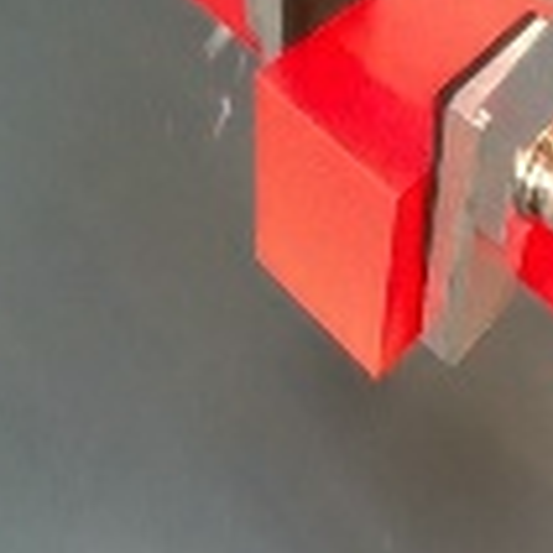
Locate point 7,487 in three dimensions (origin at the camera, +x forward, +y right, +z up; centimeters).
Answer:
(23.4, -7.6, -4.5)

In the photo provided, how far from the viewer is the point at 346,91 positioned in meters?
0.142

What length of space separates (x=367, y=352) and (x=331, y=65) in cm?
3.8

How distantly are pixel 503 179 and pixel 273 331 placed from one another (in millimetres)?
138

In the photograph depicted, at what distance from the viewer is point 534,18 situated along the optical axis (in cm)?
15.2

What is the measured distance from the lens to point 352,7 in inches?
6.12

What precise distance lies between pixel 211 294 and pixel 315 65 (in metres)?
0.122

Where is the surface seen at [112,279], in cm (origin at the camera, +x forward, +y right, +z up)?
(26.5, -5.2, -0.1)

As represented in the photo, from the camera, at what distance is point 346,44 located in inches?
5.87

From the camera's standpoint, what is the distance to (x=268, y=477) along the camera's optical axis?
0.757 feet

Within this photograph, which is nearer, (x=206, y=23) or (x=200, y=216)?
(x=200, y=216)

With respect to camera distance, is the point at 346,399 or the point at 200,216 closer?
the point at 346,399

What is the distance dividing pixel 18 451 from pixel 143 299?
51 mm

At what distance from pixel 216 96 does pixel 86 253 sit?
6.4cm

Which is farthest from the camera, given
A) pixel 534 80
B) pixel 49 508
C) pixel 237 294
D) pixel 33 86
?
pixel 33 86

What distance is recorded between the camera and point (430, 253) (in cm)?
13.9

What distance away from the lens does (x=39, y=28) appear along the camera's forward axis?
0.318 m

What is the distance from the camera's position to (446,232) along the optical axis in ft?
0.431

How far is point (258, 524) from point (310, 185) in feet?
0.339

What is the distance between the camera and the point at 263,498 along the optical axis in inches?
8.98

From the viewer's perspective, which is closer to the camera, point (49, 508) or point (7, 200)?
point (49, 508)

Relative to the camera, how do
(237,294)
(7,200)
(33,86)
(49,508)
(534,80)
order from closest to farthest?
(534,80)
(49,508)
(237,294)
(7,200)
(33,86)

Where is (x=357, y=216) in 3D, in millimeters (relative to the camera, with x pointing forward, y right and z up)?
(137, 14, 7)
